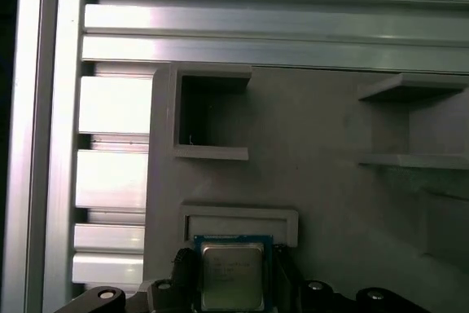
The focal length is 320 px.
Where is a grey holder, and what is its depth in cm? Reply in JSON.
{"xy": [423, 113], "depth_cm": 14.9}
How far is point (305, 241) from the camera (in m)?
0.16
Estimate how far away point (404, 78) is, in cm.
13.0
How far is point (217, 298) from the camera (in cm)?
14.1
